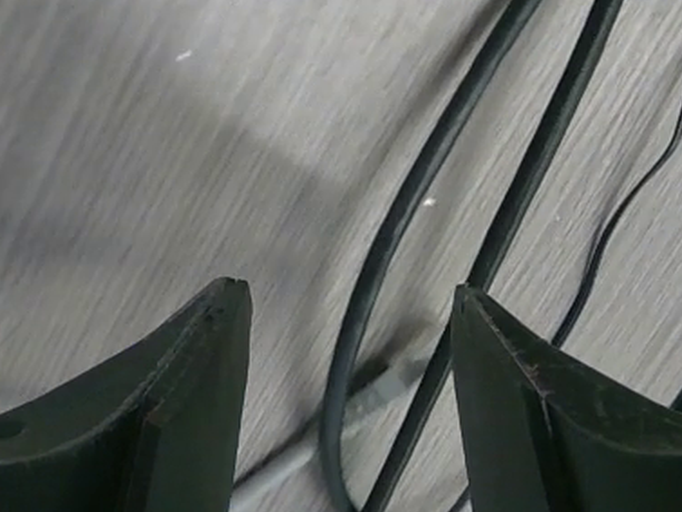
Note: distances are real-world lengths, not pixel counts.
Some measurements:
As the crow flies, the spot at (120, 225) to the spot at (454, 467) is 0.151 m.
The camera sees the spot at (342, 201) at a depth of 0.184 m.
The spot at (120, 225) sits 0.161 m from the camera.
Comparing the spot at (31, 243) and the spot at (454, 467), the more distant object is the spot at (454, 467).
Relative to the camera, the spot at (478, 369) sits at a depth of 0.118 m.
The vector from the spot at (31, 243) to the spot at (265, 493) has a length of 0.104 m.
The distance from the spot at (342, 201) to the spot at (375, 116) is 0.024 m.
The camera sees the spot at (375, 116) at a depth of 0.176 m.
